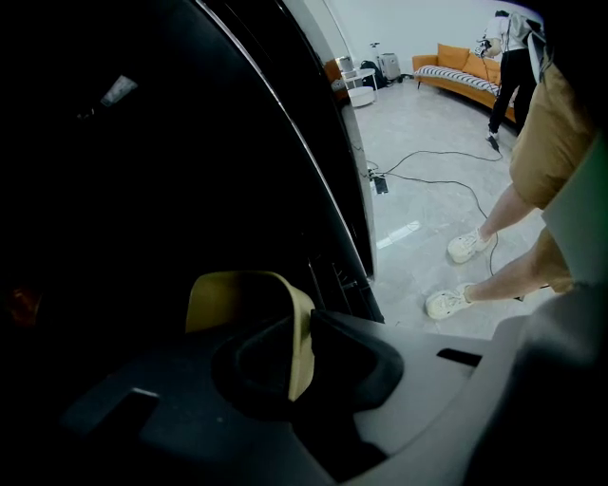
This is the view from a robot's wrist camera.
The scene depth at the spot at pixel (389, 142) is 108.7cm.
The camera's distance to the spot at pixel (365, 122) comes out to 134.3cm.
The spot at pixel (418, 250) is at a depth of 71.9cm.
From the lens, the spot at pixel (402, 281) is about 70.8cm away.
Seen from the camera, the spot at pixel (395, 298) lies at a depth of 69.2cm.
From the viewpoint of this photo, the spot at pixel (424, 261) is 67.9cm away.
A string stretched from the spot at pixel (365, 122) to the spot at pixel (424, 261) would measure 167.2cm.
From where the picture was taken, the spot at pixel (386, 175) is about 100.5cm away.
